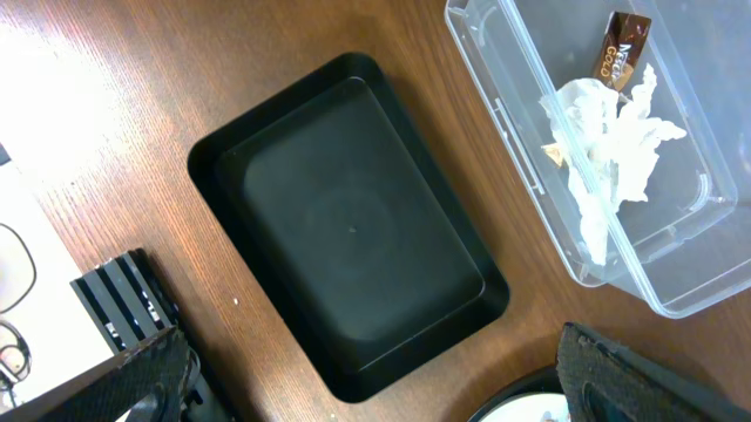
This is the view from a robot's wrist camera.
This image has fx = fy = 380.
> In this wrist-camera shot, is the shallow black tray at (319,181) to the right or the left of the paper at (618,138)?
Left.
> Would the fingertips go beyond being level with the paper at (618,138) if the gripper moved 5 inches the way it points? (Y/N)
N.
